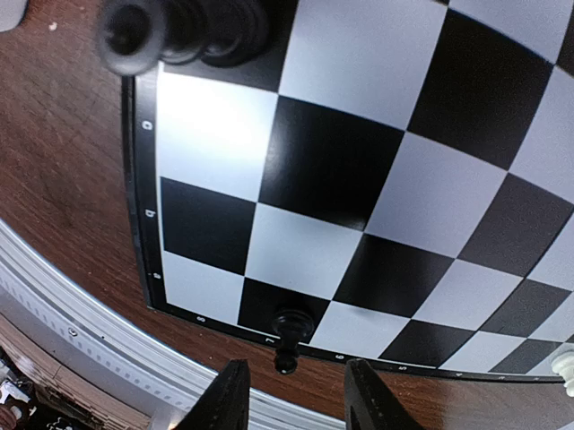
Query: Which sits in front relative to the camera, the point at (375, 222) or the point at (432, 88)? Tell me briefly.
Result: The point at (432, 88).
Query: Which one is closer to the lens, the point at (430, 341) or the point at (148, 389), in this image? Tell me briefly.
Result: The point at (430, 341), by the look of it.
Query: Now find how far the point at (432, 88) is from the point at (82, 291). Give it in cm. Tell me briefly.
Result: Best guess: 22.2 centimetres.
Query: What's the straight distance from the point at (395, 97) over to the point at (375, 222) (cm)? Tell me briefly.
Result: approx 3.5 centimetres
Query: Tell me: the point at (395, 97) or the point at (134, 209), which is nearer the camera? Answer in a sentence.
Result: It looks like the point at (395, 97) is nearer.
